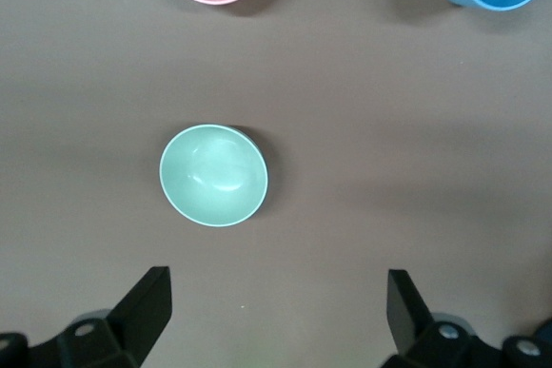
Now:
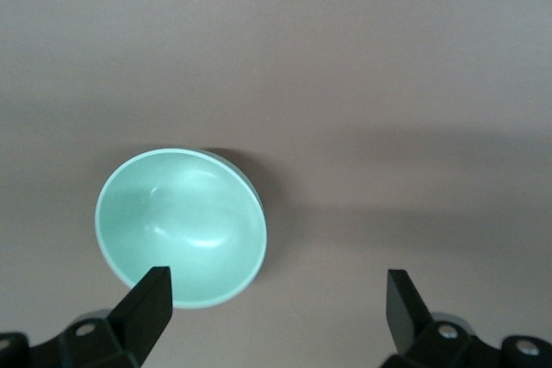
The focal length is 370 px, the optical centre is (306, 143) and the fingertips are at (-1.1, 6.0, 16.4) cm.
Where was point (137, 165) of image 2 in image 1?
[186, 135]
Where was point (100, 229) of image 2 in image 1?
[162, 175]
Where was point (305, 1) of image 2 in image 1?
[295, 31]
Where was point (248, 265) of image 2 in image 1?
[254, 203]
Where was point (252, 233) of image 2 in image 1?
[258, 183]
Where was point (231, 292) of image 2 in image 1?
[242, 218]
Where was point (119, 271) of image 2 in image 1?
[173, 202]
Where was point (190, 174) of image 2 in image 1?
[218, 142]
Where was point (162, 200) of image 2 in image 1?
[199, 158]
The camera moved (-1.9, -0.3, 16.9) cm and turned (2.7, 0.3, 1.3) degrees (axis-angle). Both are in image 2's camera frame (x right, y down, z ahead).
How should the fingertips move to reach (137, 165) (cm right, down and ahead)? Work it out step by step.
Match in image 1: (186, 135)
Lens distortion: small
With the camera's turn undone = (186, 135) rotated by (-2.7, -0.3, -1.3) degrees = (184, 155)
Parallax in x = 184 - 137 = 47 px
Pixels from centre = 184 - 306 = -122 px
Depth = (focal length * move right - pixels from centre * move ahead) / parallax = (370 * (-1.9) - (-122) * 16.9) / 47 = (-703 - (-2061.8)) / 47 = 1358.8 / 47 = 28.9 cm
Right of the camera = (x - centre x) * depth / focal length = (137 - 306) * 28.9 / 370 = -13.2 cm
Down from the camera = (y - centre y) * depth / focal length = (165 - 143) * 28.9 / 370 = 1.7 cm
Offset = (right, down, depth) - fingertips = (-13.2, 1.7, 28.9) - (-1.1, 6.0, 16.4) = (-12.1, -4.3, 12.5) cm
Between the fingers? no
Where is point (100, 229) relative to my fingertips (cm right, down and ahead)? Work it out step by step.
Match in image 1: (162, 175)
Lens distortion: small
With the camera's turn undone = (162, 175) rotated by (-2.7, -0.3, -1.3) degrees = (160, 196)
Parallax in x = 160 - 100 = 60 px
Pixels from centre = 160 - 306 = -146 px
Depth = (focal length * move right - pixels from centre * move ahead) / parallax = (370 * (-1.9) - (-146) * 16.9) / 60 = (-703 - (-2467.4)) / 60 = 1764.4 / 60 = 29.4 cm
Right of the camera ~ -16.6 cm
Down from the camera ~ 7.0 cm
Offset = (right, down, depth) - fingertips = (-16.6, 7.0, 29.4) - (-1.1, 6.0, 16.4) = (-15.5, 1.0, 13.0) cm
Between the fingers? no
